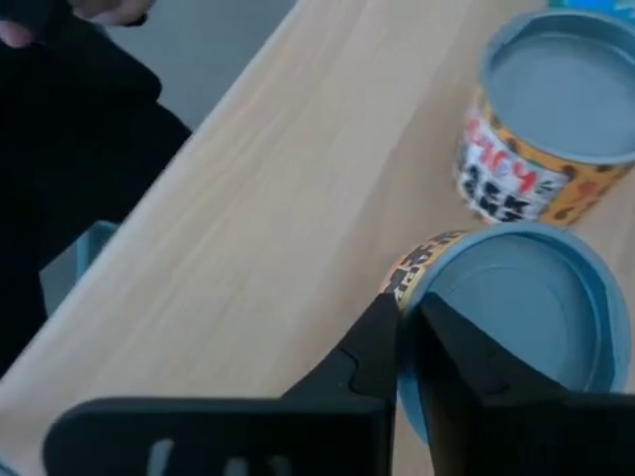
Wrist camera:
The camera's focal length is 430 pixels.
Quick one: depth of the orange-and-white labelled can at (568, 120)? 12.2 centimetres
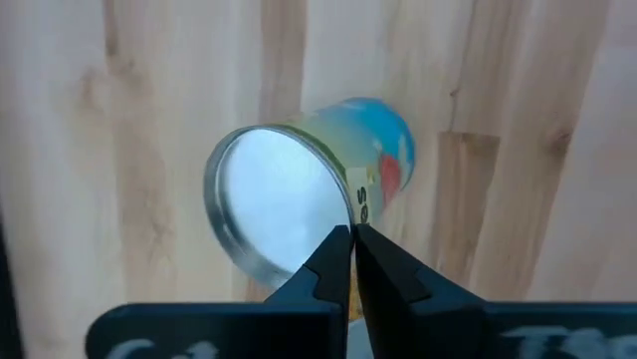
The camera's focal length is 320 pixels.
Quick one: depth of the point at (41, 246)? 25.3 centimetres
